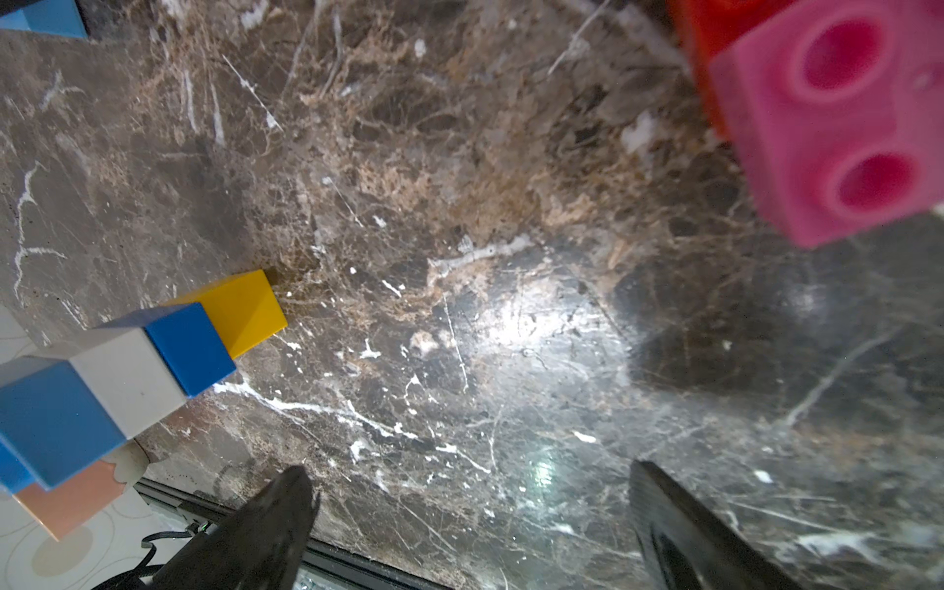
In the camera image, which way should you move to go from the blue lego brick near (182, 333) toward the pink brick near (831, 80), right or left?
Right.
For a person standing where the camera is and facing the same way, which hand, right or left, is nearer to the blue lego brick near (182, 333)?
Left.
